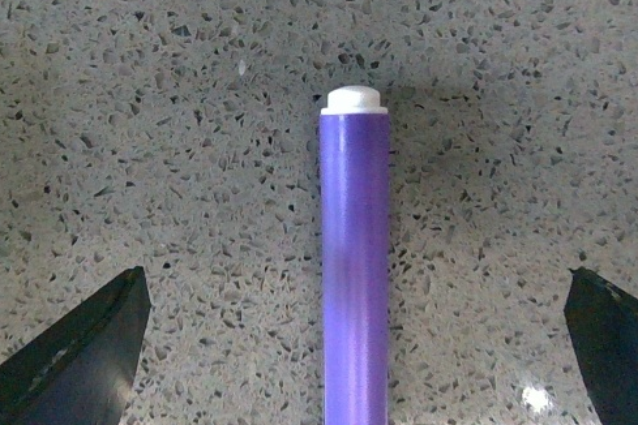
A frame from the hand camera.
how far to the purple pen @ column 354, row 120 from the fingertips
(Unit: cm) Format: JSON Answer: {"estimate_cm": 3.6}
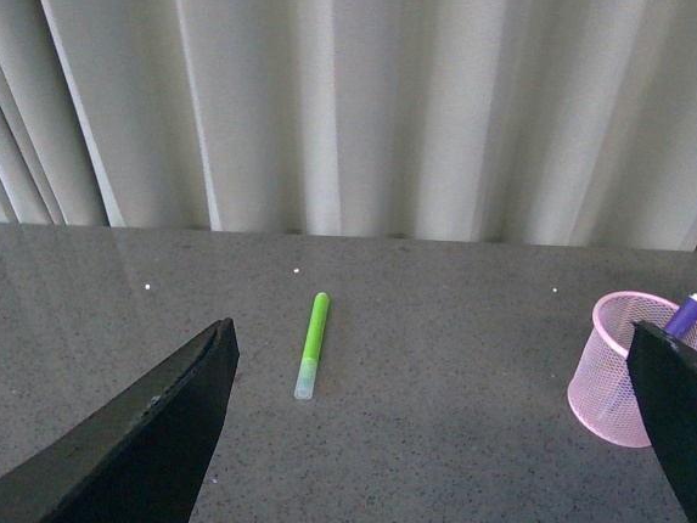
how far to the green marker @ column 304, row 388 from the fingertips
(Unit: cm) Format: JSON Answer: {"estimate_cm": 35.1}
